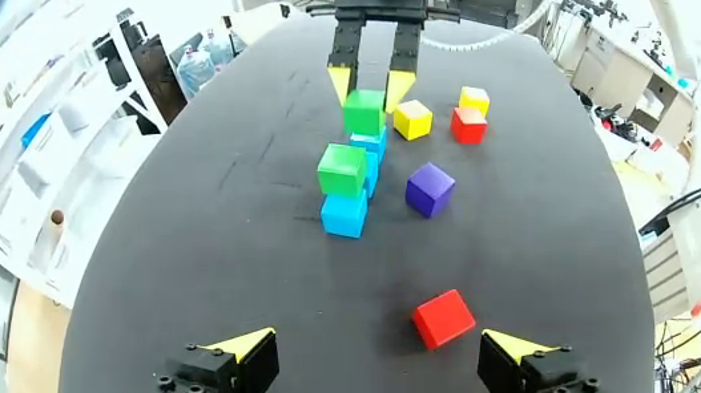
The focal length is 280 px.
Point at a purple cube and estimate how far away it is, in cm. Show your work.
Location: (431, 185)
Edges: (415, 208), (442, 172)
Span in the image = √((442 - 415)² + (208 - 172)²) = 45 px
Real span ≈ 3.9 cm
Depth = focal length × real span / span in the image = 280 × 3.9 / 45 = 24.3 cm
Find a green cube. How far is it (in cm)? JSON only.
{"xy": [342, 169], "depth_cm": 19.8}
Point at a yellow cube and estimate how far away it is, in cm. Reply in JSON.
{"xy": [413, 118], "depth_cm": 27.4}
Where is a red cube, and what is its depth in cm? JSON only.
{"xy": [442, 319], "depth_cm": 17.3}
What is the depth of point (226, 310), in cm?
20.2
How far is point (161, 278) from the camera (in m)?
0.212
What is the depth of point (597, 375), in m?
0.165
